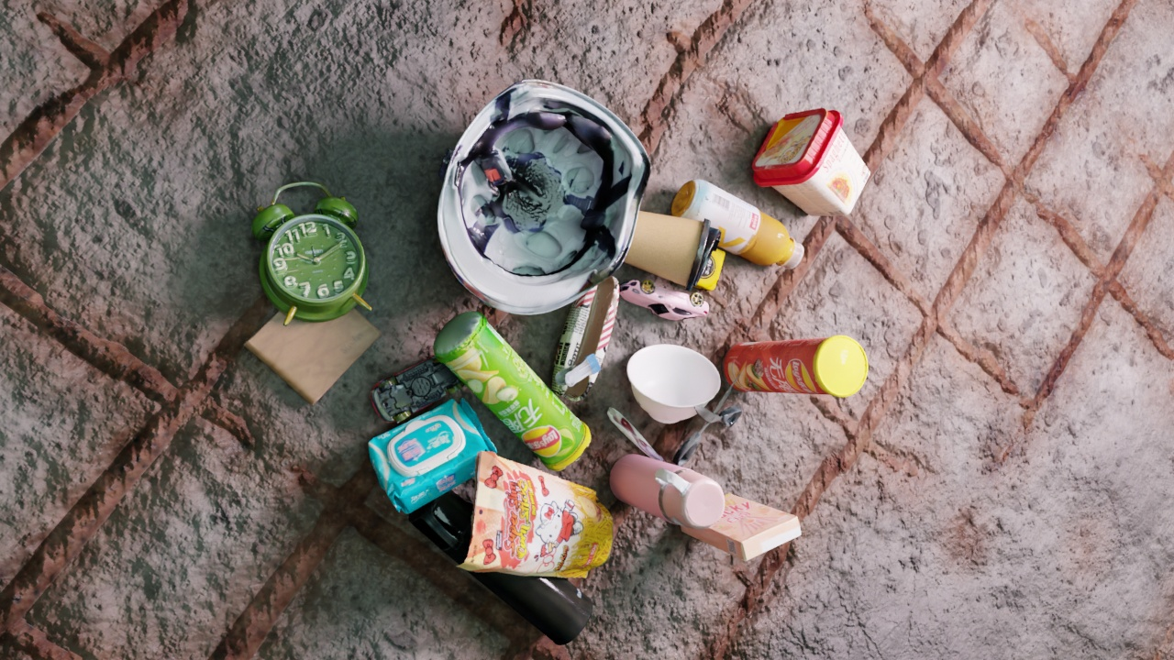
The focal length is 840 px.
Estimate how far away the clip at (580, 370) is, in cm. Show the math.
Edge pixels: (556, 384), (599, 359)
Real size across the line of sight ≈ 5.8 cm
Apparent size = √((599 - 556)² + (384 - 359)²) = 50 px
Distance = focal length · real size / apparent size = 840 · 5.8 / 50 = 97.4 cm
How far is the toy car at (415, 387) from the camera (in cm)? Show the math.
Edge pixels: (376, 410), (449, 369)
Real size across the line of sight ≈ 9.7 cm
Apparent size = √((449 - 376)² + (410 - 369)²) = 84 px
Distance = focal length · real size / apparent size = 840 · 9.7 / 84 = 97.0 cm
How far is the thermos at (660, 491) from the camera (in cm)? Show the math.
Edge pixels: (612, 467), (722, 514)
Real size across the line of sight ≈ 14.3 cm
Apparent size = √((722 - 612)² + (514 - 467)²) = 120 px
Distance = focal length · real size / apparent size = 840 · 14.3 / 120 = 100.1 cm
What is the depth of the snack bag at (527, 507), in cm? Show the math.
Edge pixels: (472, 517), (612, 517)
Real size across the line of sight ≈ 16.1 cm
Apparent size = 612 - 472 = 140 px
Distance = focal length · real size / apparent size = 840 · 16.1 / 140 = 96.6 cm
